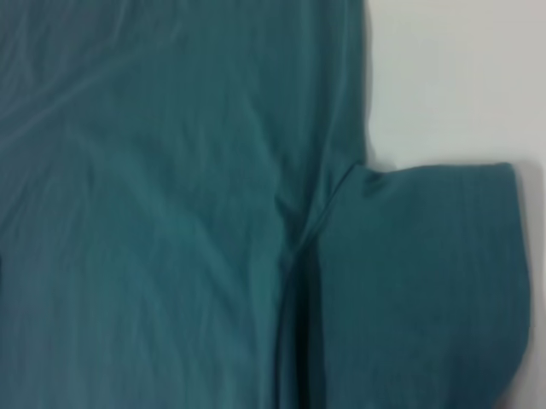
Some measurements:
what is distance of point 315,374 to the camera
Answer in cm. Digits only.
24.4
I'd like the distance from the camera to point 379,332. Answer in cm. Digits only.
23.0
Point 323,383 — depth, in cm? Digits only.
24.0
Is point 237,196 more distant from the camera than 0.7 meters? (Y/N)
N
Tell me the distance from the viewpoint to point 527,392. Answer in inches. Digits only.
7.8
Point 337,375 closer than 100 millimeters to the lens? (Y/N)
N
